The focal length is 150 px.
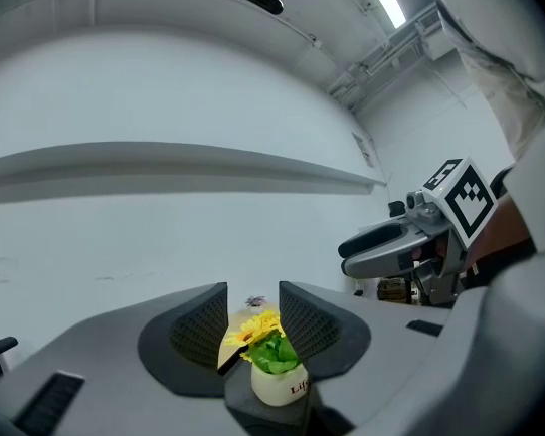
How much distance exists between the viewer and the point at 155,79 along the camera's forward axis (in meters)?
0.481

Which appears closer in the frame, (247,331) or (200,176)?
(247,331)

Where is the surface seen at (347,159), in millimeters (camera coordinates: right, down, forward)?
(792, -600, 1454)

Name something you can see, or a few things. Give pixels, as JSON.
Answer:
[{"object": "pot", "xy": [277, 382]}]

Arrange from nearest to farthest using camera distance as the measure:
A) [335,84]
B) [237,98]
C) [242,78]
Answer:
[237,98] < [242,78] < [335,84]

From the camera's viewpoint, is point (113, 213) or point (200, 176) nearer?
point (113, 213)

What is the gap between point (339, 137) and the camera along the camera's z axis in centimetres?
155.2

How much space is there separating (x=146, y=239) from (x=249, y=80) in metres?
1.306

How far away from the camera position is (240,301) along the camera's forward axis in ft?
2.212

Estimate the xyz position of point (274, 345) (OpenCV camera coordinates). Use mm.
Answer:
(8, 218, 221)

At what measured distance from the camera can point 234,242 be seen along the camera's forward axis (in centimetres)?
72.7

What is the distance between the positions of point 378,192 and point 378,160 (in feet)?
2.315

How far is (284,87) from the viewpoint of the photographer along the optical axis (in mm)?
1195

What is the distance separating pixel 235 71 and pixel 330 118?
124.8 cm

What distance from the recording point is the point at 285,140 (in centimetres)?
91.6

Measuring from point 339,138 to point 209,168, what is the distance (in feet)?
4.918

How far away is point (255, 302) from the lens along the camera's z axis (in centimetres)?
60.1

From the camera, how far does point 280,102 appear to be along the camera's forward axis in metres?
1.045
